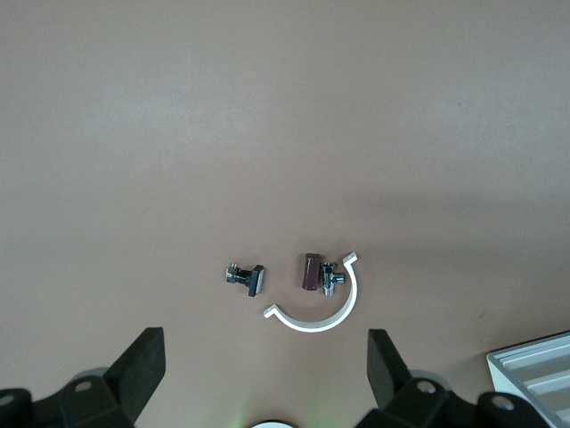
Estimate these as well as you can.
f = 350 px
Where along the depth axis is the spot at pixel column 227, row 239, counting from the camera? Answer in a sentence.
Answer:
The spot at pixel column 227, row 239 sits about 62.1 centimetres away.
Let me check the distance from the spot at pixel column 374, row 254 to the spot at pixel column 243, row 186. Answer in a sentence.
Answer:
They're about 26.3 centimetres apart.
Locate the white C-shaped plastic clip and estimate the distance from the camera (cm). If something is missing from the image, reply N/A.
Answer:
column 322, row 325, 63.7 centimetres
